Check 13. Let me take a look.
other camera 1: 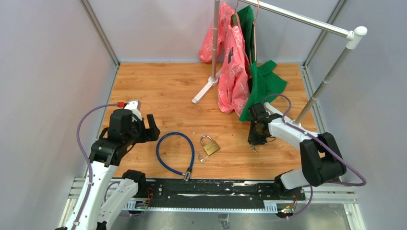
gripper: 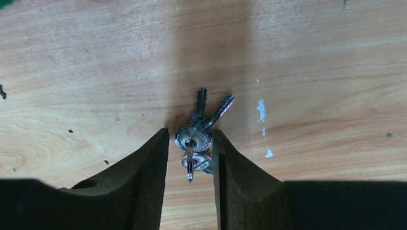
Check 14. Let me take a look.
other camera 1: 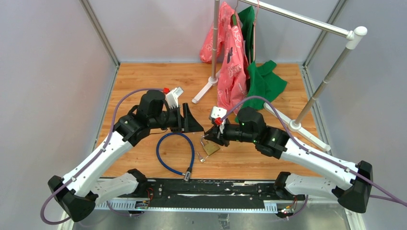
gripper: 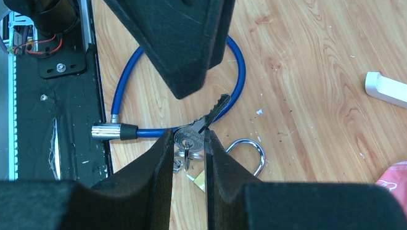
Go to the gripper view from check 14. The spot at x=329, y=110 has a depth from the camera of 406 mm.
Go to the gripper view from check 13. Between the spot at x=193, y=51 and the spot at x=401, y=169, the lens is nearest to the spot at x=193, y=51.
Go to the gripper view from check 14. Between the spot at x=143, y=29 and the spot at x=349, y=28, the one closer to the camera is the spot at x=143, y=29.
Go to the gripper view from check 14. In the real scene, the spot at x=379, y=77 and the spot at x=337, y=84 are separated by 59 mm, point to point.
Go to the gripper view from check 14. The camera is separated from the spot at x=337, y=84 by 420 mm.
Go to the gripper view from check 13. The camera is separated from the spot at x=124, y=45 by 121 mm.
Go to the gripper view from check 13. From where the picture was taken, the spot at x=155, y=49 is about 122 mm away.
